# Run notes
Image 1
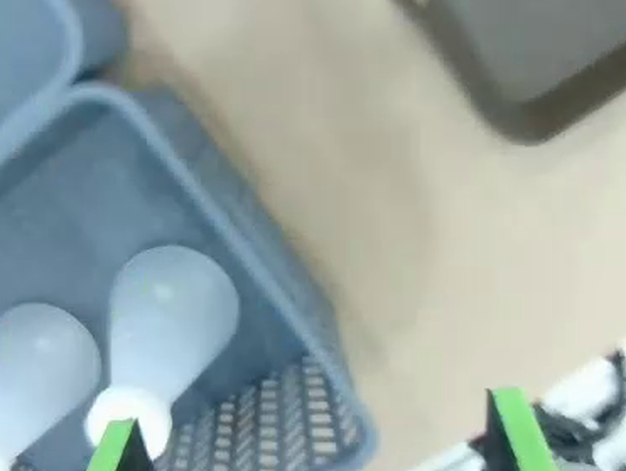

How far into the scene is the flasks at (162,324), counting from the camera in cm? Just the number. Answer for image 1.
32.5

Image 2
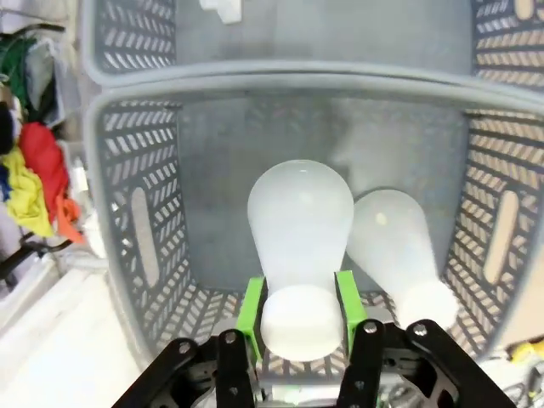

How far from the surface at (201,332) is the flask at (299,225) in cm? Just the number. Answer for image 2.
16.4

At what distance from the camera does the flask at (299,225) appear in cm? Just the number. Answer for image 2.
17.8

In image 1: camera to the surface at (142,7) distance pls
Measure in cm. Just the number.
33.6

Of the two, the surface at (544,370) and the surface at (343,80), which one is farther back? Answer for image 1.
surface at (544,370)

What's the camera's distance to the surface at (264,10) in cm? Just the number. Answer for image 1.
34.0

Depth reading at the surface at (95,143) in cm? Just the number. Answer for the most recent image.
15.8

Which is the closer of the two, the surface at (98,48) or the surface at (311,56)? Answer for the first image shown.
surface at (98,48)

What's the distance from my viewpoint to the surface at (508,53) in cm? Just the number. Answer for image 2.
17.5

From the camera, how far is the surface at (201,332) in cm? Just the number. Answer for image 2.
27.0

